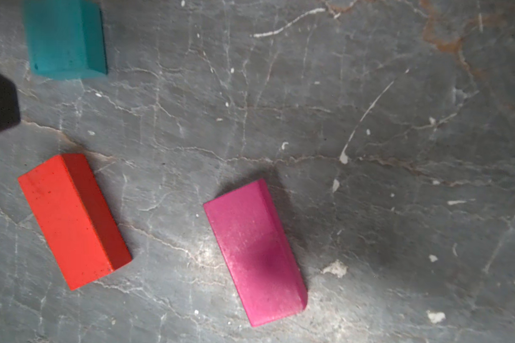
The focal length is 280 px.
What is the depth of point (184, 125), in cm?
14.0
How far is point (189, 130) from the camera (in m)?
0.140
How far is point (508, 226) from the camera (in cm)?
12.6
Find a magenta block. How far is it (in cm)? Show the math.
Pixel: (254, 250)
Endpoints: (232, 190), (283, 318)
Apparent size = √((283 − 232)² + (318 − 190)²) = 138 px
Actual size ≈ 6.0 cm
Depth = focal length × actual size / apparent size = 280 × 6.0 / 138 = 12.2 cm
